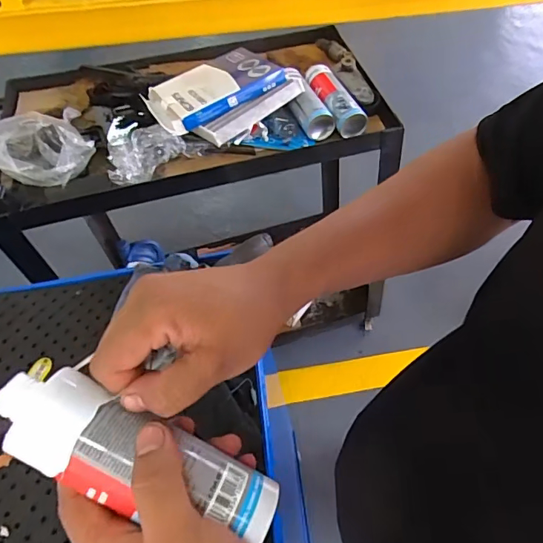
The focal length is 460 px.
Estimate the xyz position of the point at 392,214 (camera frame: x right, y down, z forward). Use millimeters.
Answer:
(93, -45, 342)

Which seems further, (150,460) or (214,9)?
(214,9)

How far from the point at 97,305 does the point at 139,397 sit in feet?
1.137

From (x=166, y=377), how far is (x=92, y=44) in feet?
3.761

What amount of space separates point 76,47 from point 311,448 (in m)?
1.261

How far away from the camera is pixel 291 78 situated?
0.935 metres

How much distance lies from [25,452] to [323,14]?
3.792ft

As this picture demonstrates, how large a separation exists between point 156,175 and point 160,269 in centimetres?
37.9

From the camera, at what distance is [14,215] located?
871mm

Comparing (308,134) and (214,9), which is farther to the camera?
(214,9)

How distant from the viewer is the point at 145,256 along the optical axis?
5.373 feet

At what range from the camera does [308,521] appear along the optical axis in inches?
51.67

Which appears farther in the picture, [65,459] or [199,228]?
[199,228]

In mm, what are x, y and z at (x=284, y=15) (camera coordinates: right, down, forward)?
(31, -651, 1099)

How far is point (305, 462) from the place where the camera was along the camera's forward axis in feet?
4.593

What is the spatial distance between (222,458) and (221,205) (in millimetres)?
1671

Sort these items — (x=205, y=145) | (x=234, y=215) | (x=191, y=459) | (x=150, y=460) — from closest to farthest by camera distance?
(x=150, y=460)
(x=191, y=459)
(x=205, y=145)
(x=234, y=215)

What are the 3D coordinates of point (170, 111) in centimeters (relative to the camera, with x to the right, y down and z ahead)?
(-19.9, -32.1, 91.3)

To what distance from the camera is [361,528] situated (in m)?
0.434

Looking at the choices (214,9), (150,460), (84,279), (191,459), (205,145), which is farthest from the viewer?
(214,9)

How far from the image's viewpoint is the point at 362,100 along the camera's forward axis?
0.959 m

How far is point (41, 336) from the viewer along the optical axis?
22.90 inches

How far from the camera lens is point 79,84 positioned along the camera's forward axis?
3.526 ft
